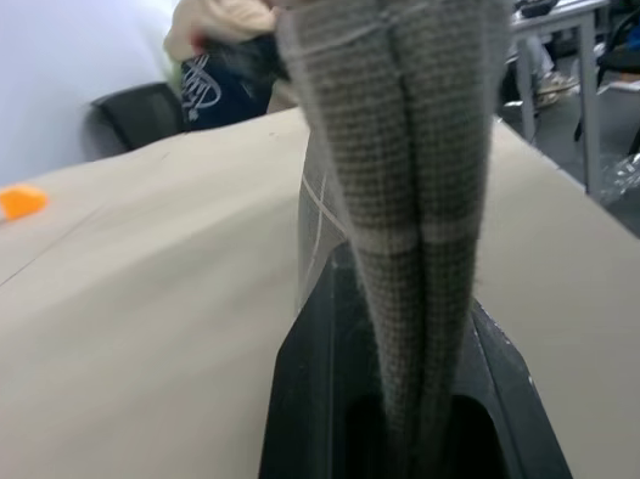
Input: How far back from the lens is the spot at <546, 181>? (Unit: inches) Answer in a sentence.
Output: The camera is separated from the spot at <546, 181> by 10.6 in.
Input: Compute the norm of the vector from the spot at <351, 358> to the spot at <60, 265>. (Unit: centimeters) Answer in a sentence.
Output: Measured in 3D, the distance from the spot at <351, 358> to the spot at <60, 265> is 35.2 cm.
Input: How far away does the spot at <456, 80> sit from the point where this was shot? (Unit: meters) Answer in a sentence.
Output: The camera sees the spot at <456, 80> at a depth of 0.050 m.
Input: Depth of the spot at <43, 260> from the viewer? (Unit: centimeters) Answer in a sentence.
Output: The depth of the spot at <43, 260> is 38.2 cm.
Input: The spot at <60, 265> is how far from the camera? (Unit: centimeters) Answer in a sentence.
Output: The estimated depth of the spot at <60, 265> from the camera is 35.9 cm.
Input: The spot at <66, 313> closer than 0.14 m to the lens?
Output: no
